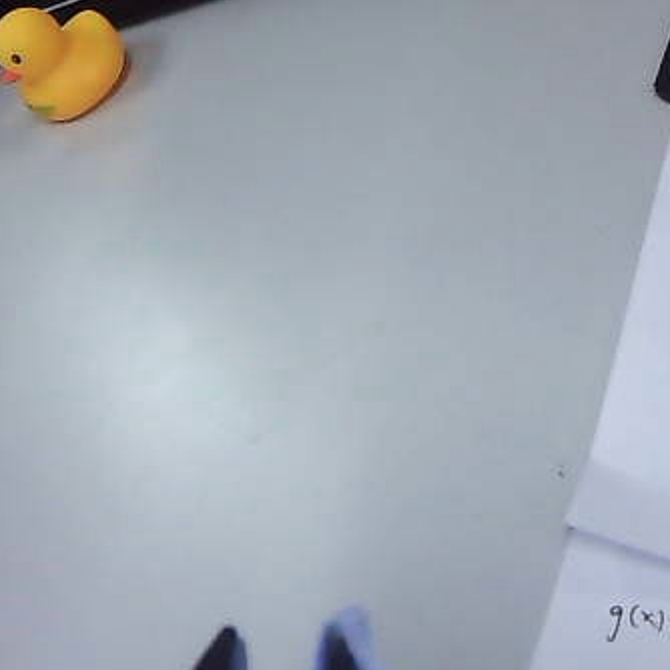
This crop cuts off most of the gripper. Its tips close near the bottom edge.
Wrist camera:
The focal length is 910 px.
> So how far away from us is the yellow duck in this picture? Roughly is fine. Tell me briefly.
The yellow duck is at a depth of 36 centimetres.
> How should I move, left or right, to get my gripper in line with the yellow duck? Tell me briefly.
The yellow duck is positioned to the gripper's left.
